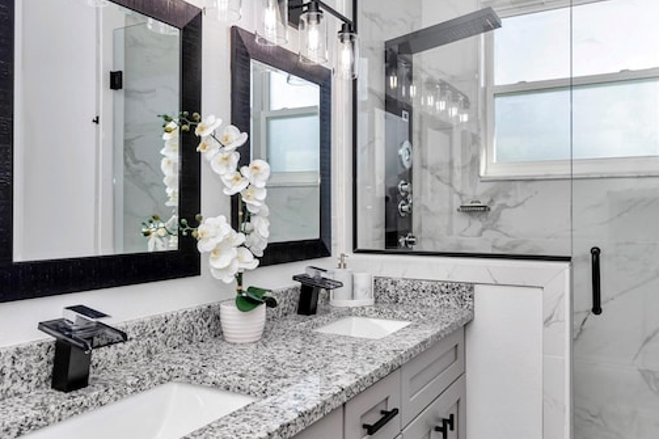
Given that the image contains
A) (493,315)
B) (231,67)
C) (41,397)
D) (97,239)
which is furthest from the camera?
(493,315)

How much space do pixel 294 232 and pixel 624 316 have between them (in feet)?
4.81

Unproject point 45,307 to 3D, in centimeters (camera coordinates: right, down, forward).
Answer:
(-60, 18, 115)

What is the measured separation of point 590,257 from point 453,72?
38.6 inches

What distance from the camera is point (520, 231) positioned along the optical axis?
2.06 m

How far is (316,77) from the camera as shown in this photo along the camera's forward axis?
2.15 metres

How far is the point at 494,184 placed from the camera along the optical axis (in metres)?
2.11

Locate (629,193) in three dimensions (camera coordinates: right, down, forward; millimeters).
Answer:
(1249, -110, 2239)

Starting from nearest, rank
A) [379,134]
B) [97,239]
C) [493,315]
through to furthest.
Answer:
[97,239]
[493,315]
[379,134]

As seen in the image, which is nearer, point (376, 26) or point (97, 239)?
point (97, 239)

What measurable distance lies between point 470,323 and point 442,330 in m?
0.34

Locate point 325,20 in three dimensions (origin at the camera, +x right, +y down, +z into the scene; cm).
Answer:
(-2, -76, 204)

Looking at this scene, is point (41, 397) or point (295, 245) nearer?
point (41, 397)

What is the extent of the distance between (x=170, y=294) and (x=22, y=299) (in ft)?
1.39

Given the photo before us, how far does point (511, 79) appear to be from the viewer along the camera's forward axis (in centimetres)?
215

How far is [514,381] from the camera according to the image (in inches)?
76.9

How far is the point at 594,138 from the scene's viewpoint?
232 cm

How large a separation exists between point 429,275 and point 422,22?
1.09 meters

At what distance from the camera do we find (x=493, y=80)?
2166 mm

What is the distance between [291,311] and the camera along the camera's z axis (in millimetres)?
1965

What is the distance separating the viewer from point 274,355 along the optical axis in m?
1.40

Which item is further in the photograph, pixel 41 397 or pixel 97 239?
pixel 97 239

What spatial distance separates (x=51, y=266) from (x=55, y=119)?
316mm
